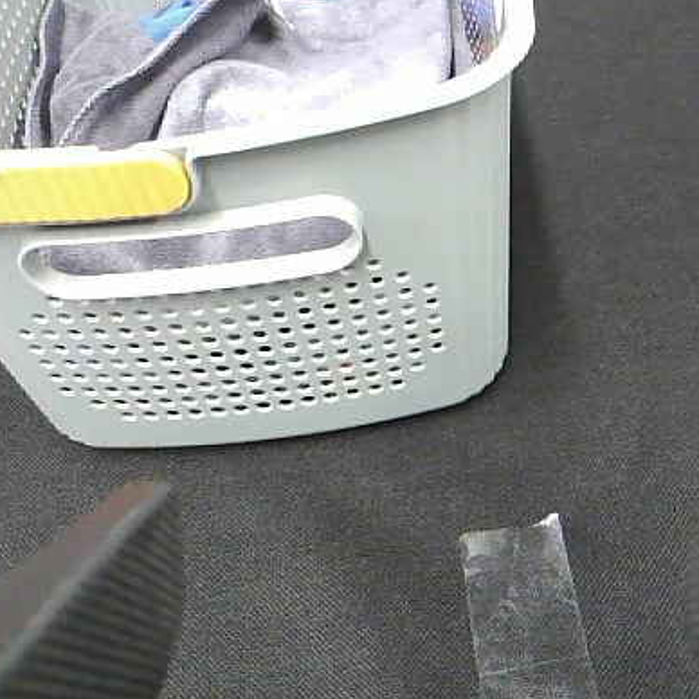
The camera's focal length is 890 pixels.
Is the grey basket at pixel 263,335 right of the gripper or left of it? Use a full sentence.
To reach the grey basket at pixel 263,335, the hand has to go left.
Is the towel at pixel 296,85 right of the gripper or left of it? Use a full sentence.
To reach the towel at pixel 296,85, the hand has to go left.
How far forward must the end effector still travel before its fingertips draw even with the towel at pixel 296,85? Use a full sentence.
Depth-wise, along the approach, the towel at pixel 296,85 lies in front of the fingers by 368 mm.
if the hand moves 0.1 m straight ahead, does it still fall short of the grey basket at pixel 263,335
Yep.
